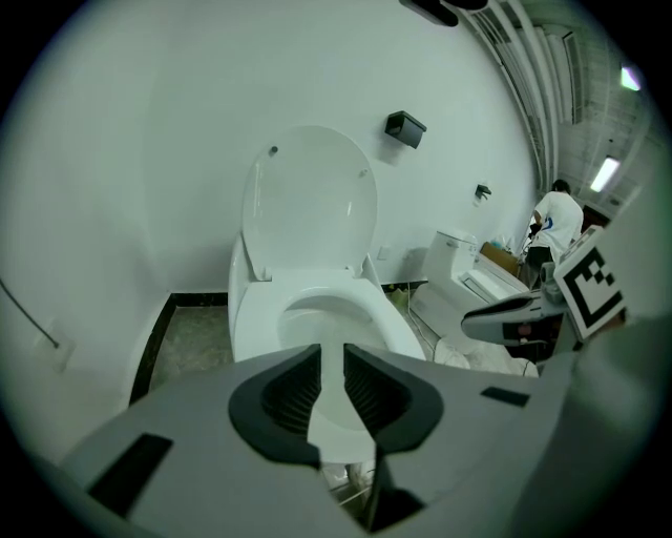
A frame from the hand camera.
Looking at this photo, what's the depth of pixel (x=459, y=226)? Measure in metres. 1.224 m.
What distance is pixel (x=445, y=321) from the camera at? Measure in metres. 0.889 m.
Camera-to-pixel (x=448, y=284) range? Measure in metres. 0.837 m.
